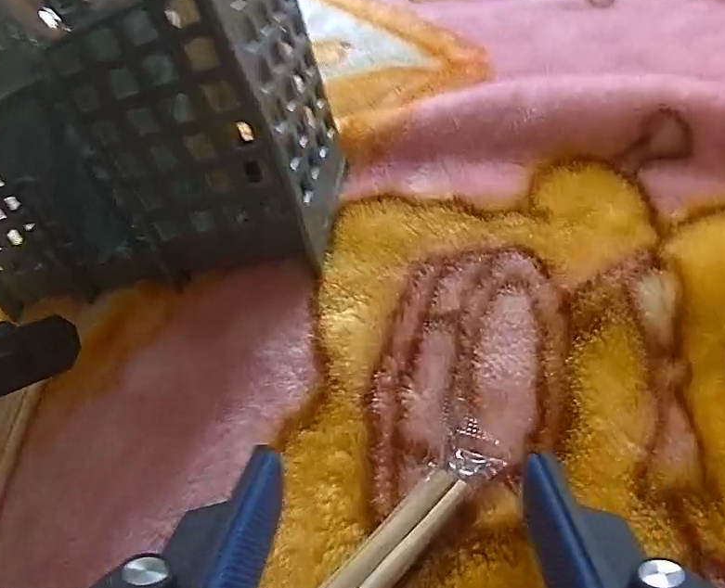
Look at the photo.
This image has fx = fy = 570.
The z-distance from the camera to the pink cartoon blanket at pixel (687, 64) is 0.223m.
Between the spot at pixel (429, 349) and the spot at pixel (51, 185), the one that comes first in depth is the spot at pixel (429, 349).
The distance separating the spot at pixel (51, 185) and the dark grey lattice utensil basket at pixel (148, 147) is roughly 0.051m.
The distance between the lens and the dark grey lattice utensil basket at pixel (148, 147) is 0.168m.
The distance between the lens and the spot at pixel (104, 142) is 0.168m.
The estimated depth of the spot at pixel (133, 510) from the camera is 0.150m.
